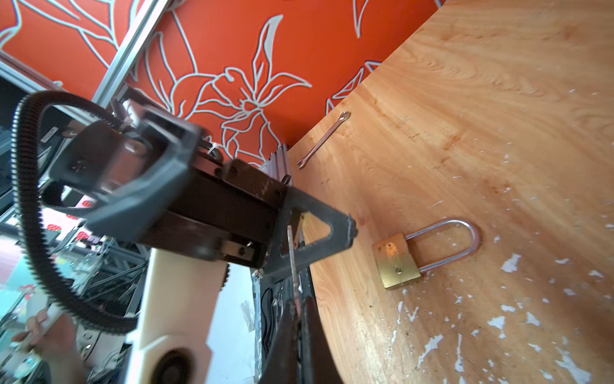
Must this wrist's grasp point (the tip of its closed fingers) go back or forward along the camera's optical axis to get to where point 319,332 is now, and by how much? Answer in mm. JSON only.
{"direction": "back", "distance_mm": 23}

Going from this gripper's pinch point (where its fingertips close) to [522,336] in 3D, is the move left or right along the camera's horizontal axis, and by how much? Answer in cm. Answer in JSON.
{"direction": "right", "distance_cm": 19.0}

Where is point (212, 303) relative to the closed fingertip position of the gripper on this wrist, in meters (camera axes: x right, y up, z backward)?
(-0.055, -0.021, -0.044)

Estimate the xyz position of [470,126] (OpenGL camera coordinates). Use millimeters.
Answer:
(243, 78, -305)

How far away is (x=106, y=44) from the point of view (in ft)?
1.596

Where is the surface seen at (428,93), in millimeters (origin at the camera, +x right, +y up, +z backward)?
(234, 156, -389)

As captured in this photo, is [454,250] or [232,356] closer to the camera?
[454,250]

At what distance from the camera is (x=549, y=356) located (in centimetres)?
16.9

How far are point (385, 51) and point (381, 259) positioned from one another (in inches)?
21.13

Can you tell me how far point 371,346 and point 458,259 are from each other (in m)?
0.135

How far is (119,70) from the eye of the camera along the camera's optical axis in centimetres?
50.4

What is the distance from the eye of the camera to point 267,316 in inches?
14.71

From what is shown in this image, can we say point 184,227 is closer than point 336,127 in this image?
Yes

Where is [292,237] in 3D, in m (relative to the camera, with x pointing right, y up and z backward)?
(-0.005, -0.034, -0.149)

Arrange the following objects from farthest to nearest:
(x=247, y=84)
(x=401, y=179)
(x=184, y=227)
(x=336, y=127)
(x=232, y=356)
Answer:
(x=247, y=84) > (x=336, y=127) > (x=232, y=356) > (x=401, y=179) > (x=184, y=227)

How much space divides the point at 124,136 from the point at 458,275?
0.308m

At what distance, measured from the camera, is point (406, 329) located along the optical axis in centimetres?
23.8

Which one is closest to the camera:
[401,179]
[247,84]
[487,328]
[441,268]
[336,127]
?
[487,328]

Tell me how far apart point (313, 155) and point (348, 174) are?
0.468 feet

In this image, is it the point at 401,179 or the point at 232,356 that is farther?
the point at 232,356

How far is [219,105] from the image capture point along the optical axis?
59.9cm

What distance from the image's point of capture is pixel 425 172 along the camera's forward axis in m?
0.316

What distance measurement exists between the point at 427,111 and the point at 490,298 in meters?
0.276

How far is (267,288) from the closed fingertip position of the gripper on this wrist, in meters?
0.337

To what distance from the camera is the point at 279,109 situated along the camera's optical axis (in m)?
0.630

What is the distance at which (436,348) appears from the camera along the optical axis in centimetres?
21.4
